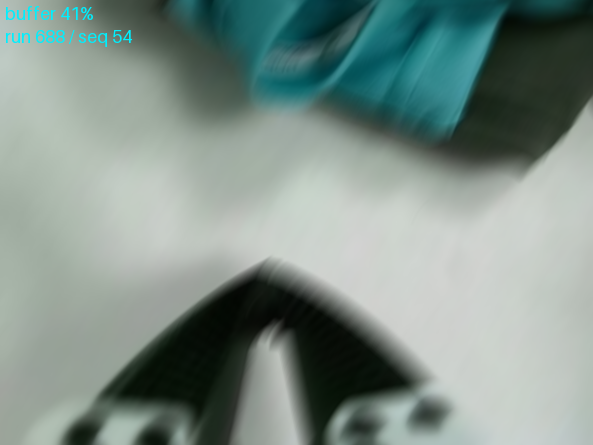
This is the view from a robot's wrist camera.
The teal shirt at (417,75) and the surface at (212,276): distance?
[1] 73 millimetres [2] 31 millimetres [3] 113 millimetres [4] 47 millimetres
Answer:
[3]
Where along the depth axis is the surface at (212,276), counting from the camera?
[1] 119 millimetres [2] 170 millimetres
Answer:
[2]
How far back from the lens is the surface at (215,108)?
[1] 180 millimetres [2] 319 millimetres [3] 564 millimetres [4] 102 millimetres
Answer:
[1]
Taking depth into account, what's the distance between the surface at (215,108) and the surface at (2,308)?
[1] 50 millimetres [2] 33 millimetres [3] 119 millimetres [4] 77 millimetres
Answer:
[3]
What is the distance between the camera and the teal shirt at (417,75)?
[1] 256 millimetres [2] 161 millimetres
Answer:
[2]
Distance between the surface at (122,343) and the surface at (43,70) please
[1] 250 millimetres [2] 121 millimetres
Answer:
[2]
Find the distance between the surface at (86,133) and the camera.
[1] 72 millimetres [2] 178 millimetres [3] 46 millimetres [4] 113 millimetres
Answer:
[2]
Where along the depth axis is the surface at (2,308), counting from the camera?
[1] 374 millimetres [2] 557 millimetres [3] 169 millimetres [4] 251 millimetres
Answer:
[3]
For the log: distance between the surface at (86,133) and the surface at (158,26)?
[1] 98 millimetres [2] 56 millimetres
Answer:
[2]
